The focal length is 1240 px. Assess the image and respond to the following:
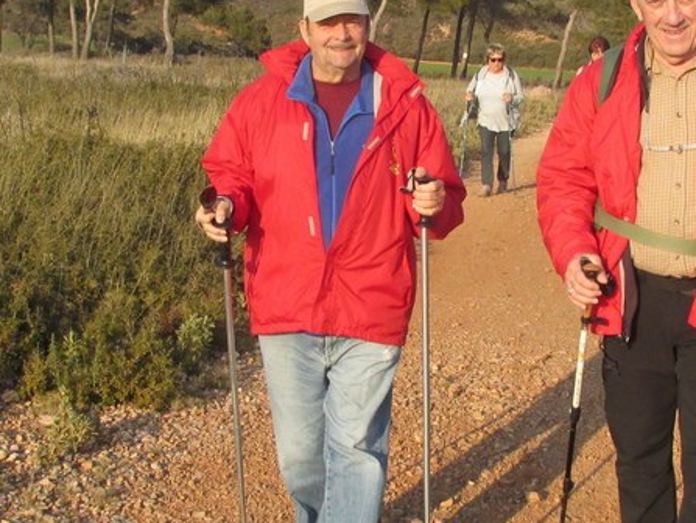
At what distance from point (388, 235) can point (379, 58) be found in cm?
61

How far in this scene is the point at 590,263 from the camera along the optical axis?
149 inches

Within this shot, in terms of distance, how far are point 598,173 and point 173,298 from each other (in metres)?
4.66

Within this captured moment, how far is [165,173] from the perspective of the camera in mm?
10539

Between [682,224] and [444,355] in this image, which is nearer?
[682,224]

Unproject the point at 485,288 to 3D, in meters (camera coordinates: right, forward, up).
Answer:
(1.14, 10.24, -0.23)

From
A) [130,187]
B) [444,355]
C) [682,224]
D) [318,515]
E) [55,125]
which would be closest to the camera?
[682,224]

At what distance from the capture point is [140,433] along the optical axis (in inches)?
246

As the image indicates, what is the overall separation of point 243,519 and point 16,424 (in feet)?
5.63

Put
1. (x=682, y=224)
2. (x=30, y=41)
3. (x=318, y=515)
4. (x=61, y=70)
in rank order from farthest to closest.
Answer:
(x=30, y=41) → (x=61, y=70) → (x=318, y=515) → (x=682, y=224)

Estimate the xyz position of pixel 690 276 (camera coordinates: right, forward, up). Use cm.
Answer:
(107, 381, -5)

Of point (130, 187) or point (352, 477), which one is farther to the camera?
point (130, 187)

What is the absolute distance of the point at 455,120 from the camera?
22.4m

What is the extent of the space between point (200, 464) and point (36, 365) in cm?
119

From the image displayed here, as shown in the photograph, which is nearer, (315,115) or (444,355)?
(315,115)

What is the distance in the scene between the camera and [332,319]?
4100 mm

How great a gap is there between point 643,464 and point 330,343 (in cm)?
112

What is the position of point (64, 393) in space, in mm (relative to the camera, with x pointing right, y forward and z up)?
(-1409, 6272, -659)

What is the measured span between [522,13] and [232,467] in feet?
147

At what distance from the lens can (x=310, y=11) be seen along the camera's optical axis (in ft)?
13.3

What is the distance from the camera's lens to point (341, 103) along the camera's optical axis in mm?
4181

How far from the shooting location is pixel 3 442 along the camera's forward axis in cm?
589

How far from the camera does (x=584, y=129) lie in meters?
3.98
